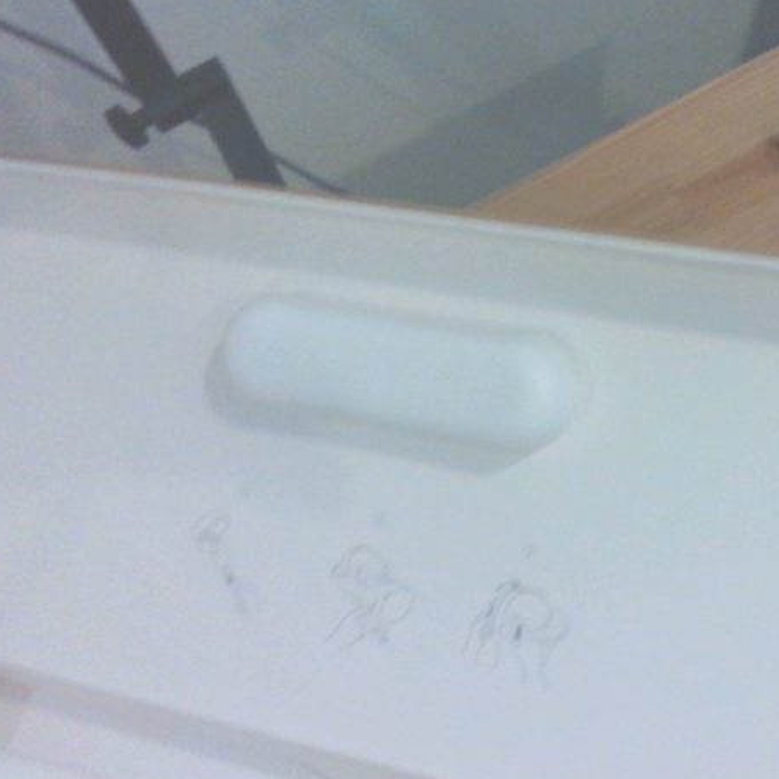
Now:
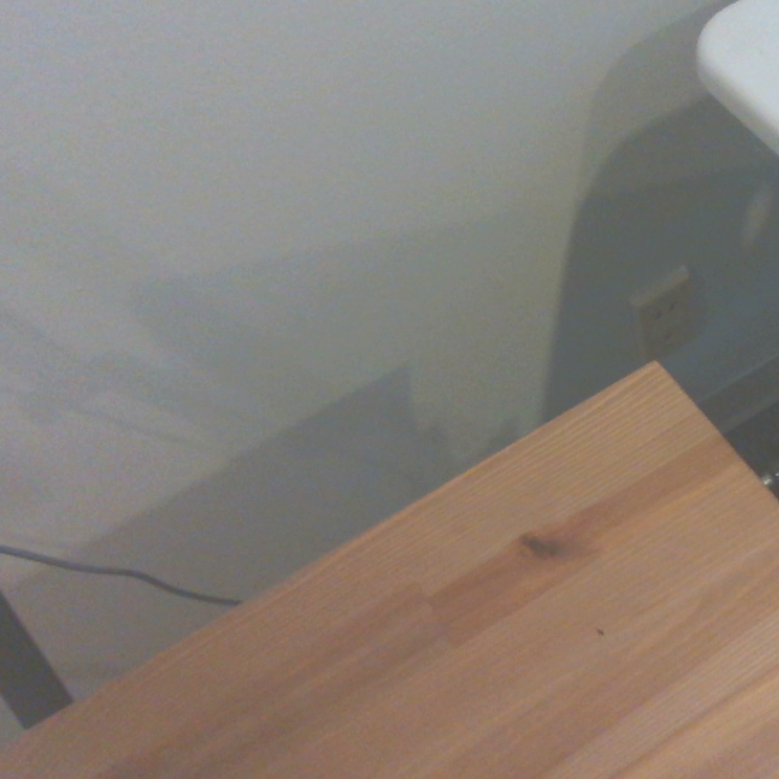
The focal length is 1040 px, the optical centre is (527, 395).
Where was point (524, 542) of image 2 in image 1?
[772, 143]
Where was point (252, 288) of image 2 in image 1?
out of view
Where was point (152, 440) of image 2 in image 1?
[373, 88]
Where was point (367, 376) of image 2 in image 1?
[570, 46]
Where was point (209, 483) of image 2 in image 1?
[415, 144]
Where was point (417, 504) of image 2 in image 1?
[667, 108]
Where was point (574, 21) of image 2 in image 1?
out of view
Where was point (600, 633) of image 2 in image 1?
out of view
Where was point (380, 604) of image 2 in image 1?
[632, 191]
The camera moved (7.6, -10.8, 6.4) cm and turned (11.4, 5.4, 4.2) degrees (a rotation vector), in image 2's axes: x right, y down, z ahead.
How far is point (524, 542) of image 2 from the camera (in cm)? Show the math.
Same point in image 1: (772, 143)
Lens distortion: small
Without the rotation = (772, 143) rotated by (-11.4, -5.4, -4.2) degrees = (654, 344)
Parallax in y = 344 - 542 = -198 px
Pixels from centre = 344 - 395 = -51 px
Depth = (focal length * move down - pixels from centre * move ahead) / parallax = (1040 * (-10.8) - (-51) * 6.4) / (-198) = (-11232 - (-326.4)) / (-198) = -10905.6 / (-198) = 55.1 cm
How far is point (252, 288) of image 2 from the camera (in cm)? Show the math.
Same point in image 1: out of view, so can't triangulate
Estimated depth ~ 81.0 cm
